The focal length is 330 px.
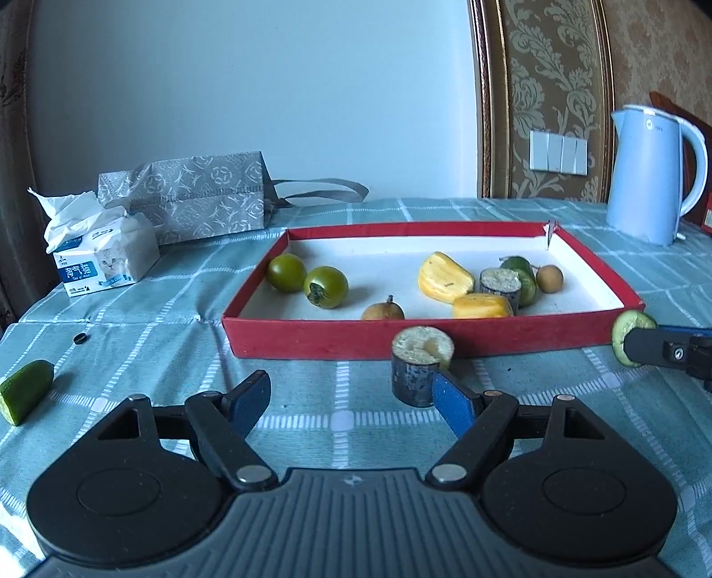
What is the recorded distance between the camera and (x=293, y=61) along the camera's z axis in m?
0.589

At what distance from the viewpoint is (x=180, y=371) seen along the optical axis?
20.9 cm

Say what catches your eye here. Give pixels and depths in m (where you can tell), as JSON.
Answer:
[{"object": "red tray", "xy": [338, 339], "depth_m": 0.203}, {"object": "grey gift bag", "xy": [196, 196], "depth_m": 0.441}, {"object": "small black ring", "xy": [80, 339]}, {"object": "tissue pack", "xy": [105, 258], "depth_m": 0.322}, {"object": "blue kettle", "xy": [650, 174]}]

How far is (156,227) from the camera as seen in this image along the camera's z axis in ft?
1.357

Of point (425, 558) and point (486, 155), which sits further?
point (486, 155)

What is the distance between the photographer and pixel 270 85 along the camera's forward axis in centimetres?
61.4

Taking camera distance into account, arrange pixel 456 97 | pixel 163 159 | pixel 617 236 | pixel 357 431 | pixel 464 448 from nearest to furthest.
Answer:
pixel 464 448
pixel 357 431
pixel 617 236
pixel 456 97
pixel 163 159

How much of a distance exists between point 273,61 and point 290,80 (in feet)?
0.208

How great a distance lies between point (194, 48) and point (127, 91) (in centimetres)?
21.1

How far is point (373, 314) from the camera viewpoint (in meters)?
0.216

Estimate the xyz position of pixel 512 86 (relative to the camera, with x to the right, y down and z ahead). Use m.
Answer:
(0.339, -0.447, 0.542)

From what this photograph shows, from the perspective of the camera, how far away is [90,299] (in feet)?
1.056

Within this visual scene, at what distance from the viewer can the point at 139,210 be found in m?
0.415

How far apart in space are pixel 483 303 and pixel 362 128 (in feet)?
1.953

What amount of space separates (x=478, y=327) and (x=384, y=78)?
2.124 ft

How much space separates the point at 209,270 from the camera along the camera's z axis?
14.07 inches

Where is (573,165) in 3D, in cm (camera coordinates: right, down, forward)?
(52.1, -30.8, 61.2)

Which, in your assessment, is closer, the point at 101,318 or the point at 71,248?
the point at 101,318
